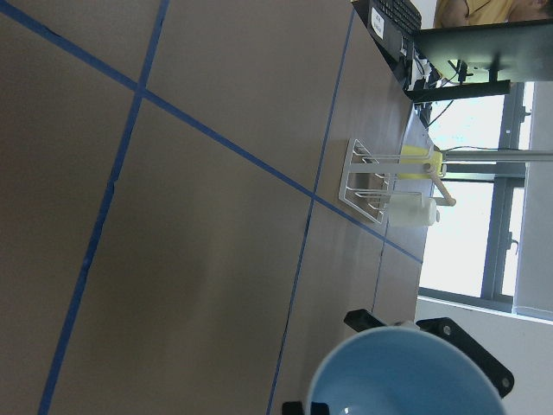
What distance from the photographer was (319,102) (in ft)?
2.392

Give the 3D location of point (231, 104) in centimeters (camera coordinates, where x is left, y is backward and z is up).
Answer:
(6.2, -54.1, 14.2)

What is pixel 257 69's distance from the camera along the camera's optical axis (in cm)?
57.9

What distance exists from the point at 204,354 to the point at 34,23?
419 millimetres

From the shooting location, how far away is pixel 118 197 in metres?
0.415

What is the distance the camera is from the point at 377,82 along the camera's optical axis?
3.085 ft

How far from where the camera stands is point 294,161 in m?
0.679

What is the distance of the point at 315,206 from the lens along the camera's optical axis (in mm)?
751

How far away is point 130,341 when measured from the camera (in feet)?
1.448

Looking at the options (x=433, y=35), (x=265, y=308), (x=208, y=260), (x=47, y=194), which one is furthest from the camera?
(x=433, y=35)

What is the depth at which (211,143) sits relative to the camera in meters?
0.517

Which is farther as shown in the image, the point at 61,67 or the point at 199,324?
the point at 199,324

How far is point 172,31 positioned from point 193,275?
11.45 inches

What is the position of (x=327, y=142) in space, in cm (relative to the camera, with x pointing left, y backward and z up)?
(-9.5, -76.5, 12.9)

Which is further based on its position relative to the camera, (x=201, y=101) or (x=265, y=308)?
(x=265, y=308)

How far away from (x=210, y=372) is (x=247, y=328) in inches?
3.44

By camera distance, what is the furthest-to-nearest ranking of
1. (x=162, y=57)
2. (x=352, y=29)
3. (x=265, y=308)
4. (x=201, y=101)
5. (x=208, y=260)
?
1. (x=352, y=29)
2. (x=265, y=308)
3. (x=208, y=260)
4. (x=201, y=101)
5. (x=162, y=57)

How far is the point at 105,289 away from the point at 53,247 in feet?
0.236

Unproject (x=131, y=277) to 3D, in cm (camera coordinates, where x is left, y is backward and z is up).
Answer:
(15.7, -43.6, -7.3)

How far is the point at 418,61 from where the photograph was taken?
1397 mm

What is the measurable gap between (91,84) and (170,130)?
0.331 feet

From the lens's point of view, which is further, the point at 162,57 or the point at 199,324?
the point at 199,324

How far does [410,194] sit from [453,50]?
52.0cm
